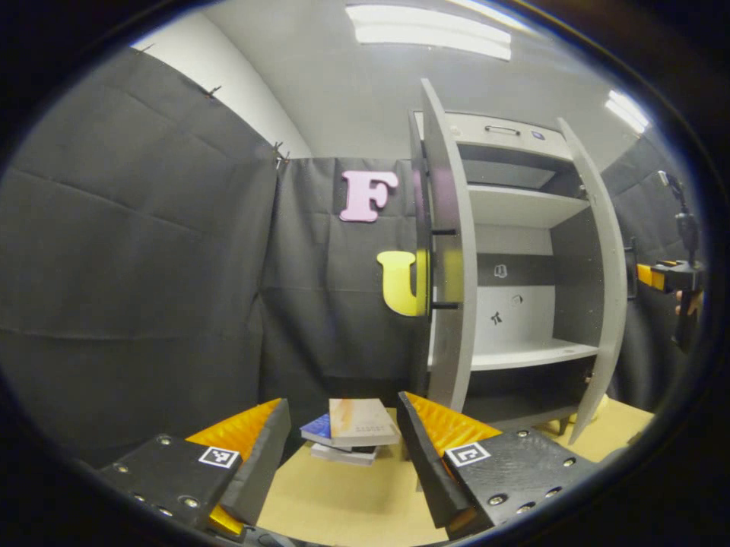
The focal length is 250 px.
Q: Distance from camera: which is greater, the point at [281, 159] or the point at [324, 319]?
A: The point at [281, 159].
Q: Estimate the depth separation of the point at [342, 196] relative to the point at [173, 358].
A: 0.67 m.
Q: how much farther is the point at [509, 184] compared to the point at [129, 327]
A: 0.35 m.
Q: From the camera, how far is the point at [363, 428]?
A: 0.56 m.
